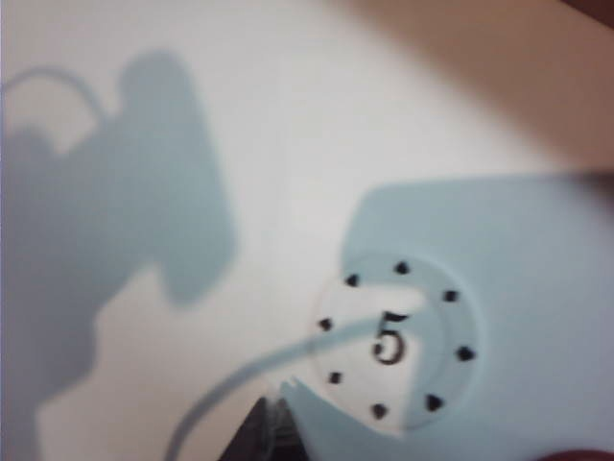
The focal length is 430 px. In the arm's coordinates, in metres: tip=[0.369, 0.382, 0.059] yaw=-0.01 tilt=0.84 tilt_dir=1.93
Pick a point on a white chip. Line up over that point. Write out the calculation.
White chip: at (395, 336)
Spot straight below the gripper: (301, 390)
Offset right in the image ≈ 0.025 m
Offset up in the image ≈ 0.014 m
Image right, in the arm's axes = (cos(yaw), sin(yaw)) = (cos(-0.01), sin(-0.01)) = (1.000, -0.010)
Image up, in the arm's axes = (-sin(yaw), cos(yaw)) = (0.010, 1.000)
Move = offset right × image right + offset up × image up = 0.025 × (1.000, -0.010) + 0.014 × (0.010, 1.000) = (0.025, 0.014) m
Target = tip + move = (0.369, 0.382) + (0.025, 0.014) = (0.394, 0.396) m
Length of the move = √(0.025² + 0.014²) = 0.029 m
Lined up already (within 0.02 m)? 0.029 ≥ 0.02, so no
